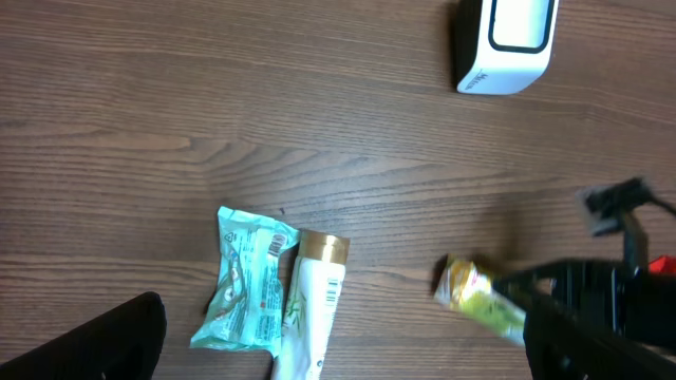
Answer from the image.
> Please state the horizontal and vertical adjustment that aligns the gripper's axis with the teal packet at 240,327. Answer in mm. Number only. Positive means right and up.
-88, -171
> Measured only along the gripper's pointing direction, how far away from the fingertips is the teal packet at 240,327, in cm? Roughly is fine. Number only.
15
